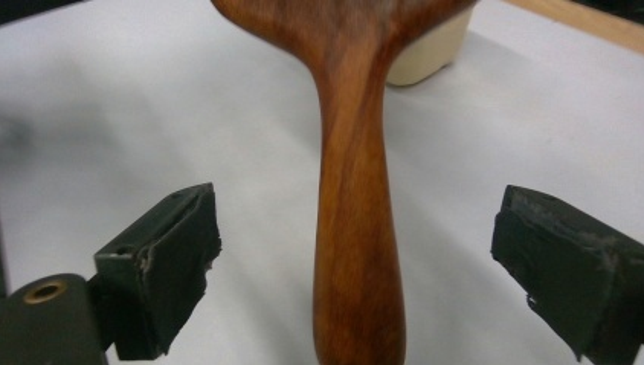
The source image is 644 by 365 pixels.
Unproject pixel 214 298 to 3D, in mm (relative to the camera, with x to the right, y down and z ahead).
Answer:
(-59, 64, 182)

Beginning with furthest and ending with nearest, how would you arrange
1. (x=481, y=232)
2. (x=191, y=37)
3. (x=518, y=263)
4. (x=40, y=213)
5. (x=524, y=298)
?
(x=191, y=37)
(x=40, y=213)
(x=481, y=232)
(x=524, y=298)
(x=518, y=263)

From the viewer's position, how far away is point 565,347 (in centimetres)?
16.0

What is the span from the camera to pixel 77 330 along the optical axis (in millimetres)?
51

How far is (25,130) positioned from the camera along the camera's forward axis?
272 millimetres

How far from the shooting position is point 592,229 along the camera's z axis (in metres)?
0.07

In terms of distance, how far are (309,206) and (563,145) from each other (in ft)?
0.62

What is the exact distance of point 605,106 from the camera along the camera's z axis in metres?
0.26

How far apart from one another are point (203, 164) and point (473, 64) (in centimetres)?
25.0

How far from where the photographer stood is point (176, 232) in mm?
70

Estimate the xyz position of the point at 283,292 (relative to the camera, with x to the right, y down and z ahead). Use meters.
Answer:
(-0.021, 0.060, 0.182)

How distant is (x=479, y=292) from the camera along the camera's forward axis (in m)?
0.18

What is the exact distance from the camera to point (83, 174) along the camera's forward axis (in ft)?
0.79

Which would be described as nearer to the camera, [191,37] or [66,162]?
[66,162]

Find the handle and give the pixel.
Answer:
(353, 229)

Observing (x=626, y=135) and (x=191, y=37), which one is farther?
(x=191, y=37)

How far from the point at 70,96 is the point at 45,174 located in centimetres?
9.3

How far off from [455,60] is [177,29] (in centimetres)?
29.0
